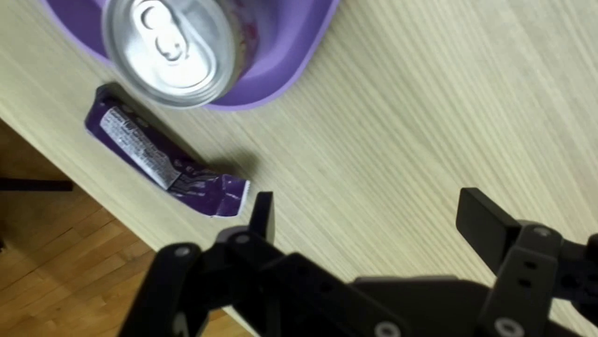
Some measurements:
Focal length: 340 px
Input: Q: distance between pixel <300, 212> and the purple wrapped bar near <159, 154>? Round it.
Output: 5 inches.
Input: Could you estimate how far pixel <490, 283> is from the camera? Round it.
Output: 12 inches.
Input: is pixel <251, 119> behind pixel <45, 174> depth-wise
Yes or no?
Output: No.
Input: Say the depth of the purple wrapped bar near <159, 154>. Round it.
Output: 10 inches.
Input: Which one is less deep in the scene, pixel <494, 152> or pixel <300, 212>?
Output: Pixel <494, 152>.
Input: is pixel <294, 261> more distant from the lens than pixel <402, 209>
Yes or no?
Output: No.
